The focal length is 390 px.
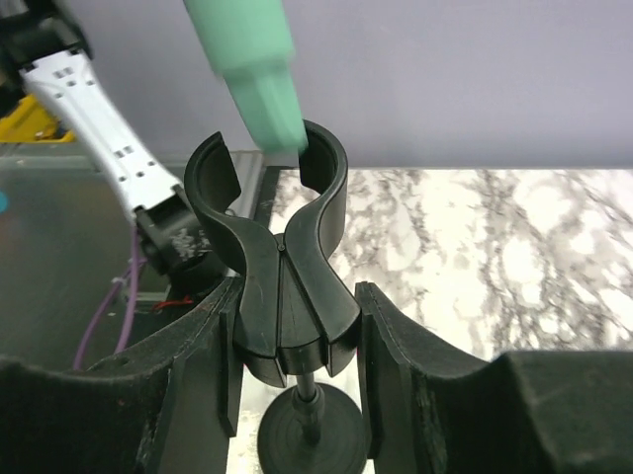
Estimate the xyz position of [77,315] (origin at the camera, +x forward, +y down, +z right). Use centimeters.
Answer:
(49.8, 9.9, -31.3)

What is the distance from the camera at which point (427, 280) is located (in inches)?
19.99

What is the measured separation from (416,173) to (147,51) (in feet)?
1.53

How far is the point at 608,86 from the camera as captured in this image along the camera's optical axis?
22.82 inches

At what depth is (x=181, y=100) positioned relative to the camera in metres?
0.65

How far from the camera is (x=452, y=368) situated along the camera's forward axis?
0.214ft

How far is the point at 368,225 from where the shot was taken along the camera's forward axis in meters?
0.58

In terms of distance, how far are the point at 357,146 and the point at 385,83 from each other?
0.12m

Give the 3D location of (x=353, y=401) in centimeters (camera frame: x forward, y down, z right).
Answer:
(39.8, 16.7, 3.5)

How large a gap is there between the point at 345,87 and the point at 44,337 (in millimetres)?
543

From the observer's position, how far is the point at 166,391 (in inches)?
2.57

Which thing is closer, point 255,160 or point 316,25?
point 316,25

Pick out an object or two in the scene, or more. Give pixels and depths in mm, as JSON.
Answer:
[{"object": "clip", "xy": [288, 261], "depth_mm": 125}, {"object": "stand", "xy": [309, 430], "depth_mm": 360}]

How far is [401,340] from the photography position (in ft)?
0.28

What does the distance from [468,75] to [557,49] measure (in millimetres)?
122

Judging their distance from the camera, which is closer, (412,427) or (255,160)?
(412,427)

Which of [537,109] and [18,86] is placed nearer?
[18,86]

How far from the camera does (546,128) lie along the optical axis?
0.64 metres
